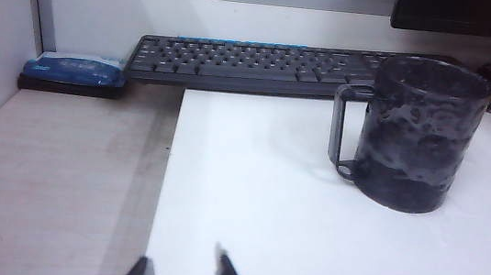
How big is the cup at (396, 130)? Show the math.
Actual span ≈ 12.1 cm
Opposite edges: (367, 195), (430, 58)
Span in the image = √((430 - 367)² + (195 - 58)²) = 151 px
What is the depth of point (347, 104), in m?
0.473
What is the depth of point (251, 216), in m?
0.293
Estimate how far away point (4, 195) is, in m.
0.364
